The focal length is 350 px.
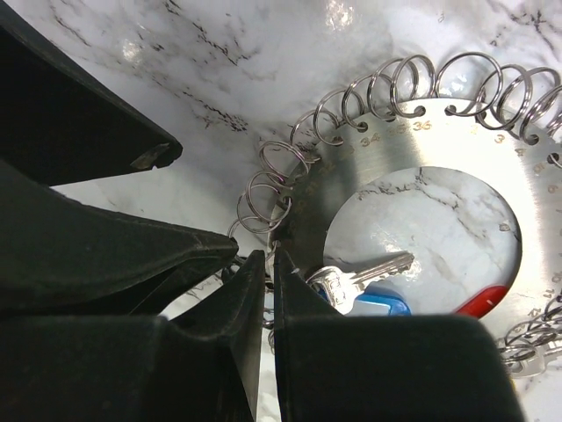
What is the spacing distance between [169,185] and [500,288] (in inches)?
6.53

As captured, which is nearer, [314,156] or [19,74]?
[19,74]

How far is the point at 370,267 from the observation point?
6.65 inches

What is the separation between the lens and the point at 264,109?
14.7 centimetres

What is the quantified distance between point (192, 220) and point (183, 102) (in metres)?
0.057

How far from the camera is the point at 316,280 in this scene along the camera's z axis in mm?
164

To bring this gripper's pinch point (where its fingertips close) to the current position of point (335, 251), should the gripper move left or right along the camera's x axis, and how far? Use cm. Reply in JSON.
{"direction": "right", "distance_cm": 3.1}

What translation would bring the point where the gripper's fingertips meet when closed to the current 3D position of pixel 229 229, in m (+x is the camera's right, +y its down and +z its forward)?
(-0.021, -0.011, 0.022)

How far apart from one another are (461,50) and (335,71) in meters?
0.048

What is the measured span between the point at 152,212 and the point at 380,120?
0.117m

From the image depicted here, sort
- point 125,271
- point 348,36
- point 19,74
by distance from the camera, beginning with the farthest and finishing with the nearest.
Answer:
point 348,36 → point 19,74 → point 125,271

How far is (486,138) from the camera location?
5.35 inches

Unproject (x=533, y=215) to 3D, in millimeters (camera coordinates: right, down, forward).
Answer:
(105, 1, 144)

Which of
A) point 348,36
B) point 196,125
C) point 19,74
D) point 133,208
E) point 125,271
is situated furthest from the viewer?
point 133,208

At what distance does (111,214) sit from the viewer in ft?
0.224

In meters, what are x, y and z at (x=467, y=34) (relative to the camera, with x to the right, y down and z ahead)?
(0.068, -0.066, 0.126)

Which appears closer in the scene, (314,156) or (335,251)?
(314,156)

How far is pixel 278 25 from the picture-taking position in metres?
0.134

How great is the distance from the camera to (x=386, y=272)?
0.168 meters

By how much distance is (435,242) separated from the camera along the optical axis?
0.522 ft

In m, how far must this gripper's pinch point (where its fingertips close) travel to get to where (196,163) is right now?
0.056

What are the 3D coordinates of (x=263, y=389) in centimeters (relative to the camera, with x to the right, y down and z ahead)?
(-1.2, 10.9, 21.2)

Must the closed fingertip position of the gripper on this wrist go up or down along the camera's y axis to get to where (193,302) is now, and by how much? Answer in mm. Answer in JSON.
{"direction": "down", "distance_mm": 31}

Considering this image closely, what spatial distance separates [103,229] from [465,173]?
14.0 centimetres

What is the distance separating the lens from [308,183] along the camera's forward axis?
15.2 cm

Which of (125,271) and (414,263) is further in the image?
(414,263)

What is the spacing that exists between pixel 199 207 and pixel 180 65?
65mm
